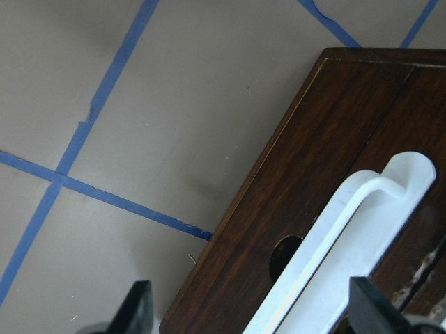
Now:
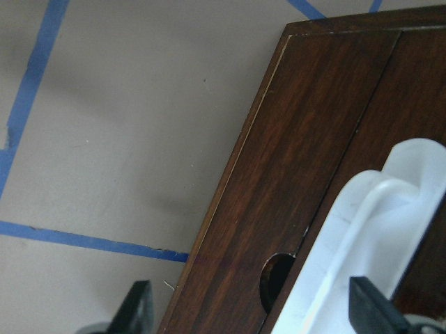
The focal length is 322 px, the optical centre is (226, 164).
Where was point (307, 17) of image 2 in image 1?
[344, 44]
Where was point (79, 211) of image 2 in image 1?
[131, 180]
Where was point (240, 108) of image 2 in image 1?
[275, 114]
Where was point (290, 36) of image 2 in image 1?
[326, 59]
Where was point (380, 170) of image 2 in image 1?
[379, 173]
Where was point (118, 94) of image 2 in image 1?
[177, 90]
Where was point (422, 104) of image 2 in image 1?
[420, 126]
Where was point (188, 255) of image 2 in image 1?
[212, 235]
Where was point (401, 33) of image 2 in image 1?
[414, 68]
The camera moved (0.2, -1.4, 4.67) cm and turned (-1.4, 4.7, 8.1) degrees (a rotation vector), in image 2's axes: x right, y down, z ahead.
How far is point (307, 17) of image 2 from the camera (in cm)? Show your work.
Match in image 1: (344, 44)
Lens distortion: small
Without the rotation = (344, 44) rotated by (1.4, -4.7, -8.1) degrees = (298, 25)
Disparity in x = 298 - 307 = -9 px, too small to triangulate
Estimated depth ≈ 27.7 cm
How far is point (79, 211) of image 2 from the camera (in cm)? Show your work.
Match in image 1: (131, 180)
Lens distortion: small
Without the rotation = (131, 180) rotated by (1.4, -4.7, -8.1) degrees = (105, 188)
Disparity in x = 105 - 79 = 26 px
Pixels from centre = 105 - 226 = -121 px
Depth = (focal length * move right - pixels from centre * move ahead) / disparity = (322 * 0.2 - (-121) * 4.67) / 26 = (64.4 - (-565.07)) / 26 = 629.47 / 26 = 24.2 cm
